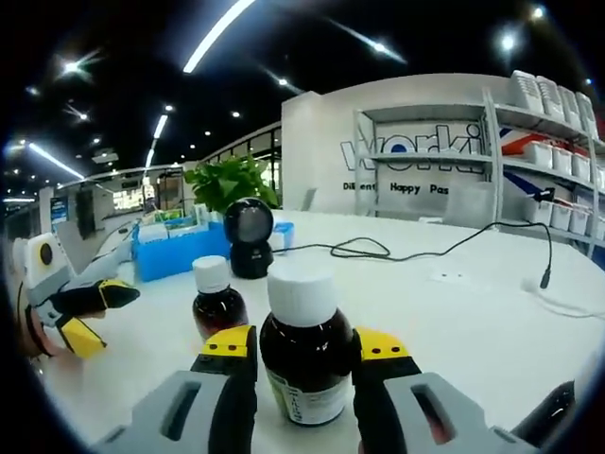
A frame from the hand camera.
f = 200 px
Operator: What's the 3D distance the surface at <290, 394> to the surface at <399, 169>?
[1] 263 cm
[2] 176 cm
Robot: [1] 263 cm
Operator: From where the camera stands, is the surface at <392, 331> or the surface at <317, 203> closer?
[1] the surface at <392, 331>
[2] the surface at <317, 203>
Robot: [1] the surface at <392, 331>
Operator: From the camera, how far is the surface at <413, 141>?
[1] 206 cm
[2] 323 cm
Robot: [1] 206 cm
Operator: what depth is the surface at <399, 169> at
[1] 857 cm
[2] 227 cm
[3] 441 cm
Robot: [2] 227 cm
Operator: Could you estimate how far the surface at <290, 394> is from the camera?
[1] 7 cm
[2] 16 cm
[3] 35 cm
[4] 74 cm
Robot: [1] 7 cm
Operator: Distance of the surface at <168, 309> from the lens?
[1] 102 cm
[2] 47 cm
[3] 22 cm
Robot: [3] 22 cm
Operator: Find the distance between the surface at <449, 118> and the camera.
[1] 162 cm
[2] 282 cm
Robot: [1] 162 cm
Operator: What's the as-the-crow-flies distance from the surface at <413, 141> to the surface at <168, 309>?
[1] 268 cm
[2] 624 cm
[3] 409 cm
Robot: [1] 268 cm
